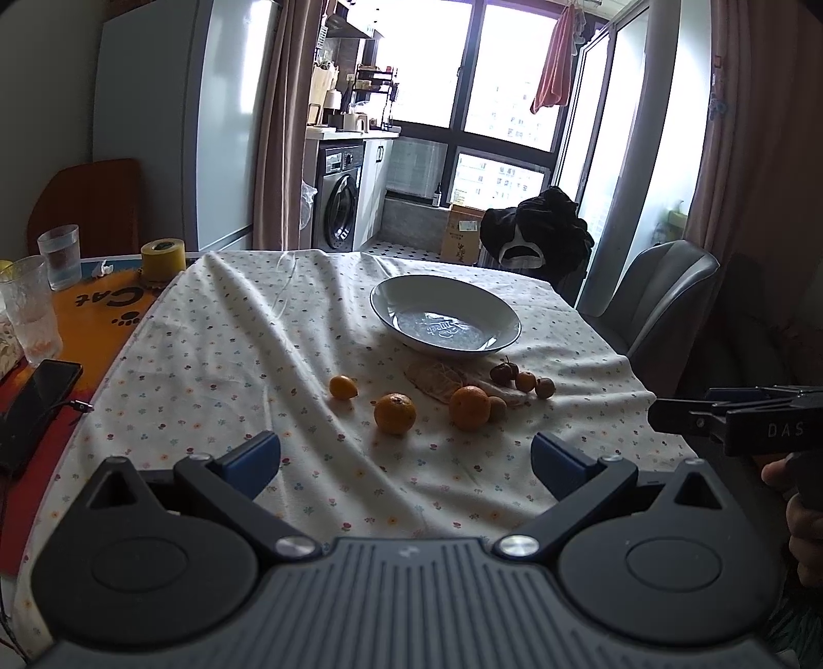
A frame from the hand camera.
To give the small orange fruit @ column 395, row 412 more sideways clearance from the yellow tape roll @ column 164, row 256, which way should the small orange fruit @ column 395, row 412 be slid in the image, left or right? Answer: Right
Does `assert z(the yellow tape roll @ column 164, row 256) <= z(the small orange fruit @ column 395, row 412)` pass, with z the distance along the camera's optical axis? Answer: No
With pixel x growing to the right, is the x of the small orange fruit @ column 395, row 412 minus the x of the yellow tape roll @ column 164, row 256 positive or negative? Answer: Positive
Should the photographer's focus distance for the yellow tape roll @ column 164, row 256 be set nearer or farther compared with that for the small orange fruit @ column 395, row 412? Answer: Farther
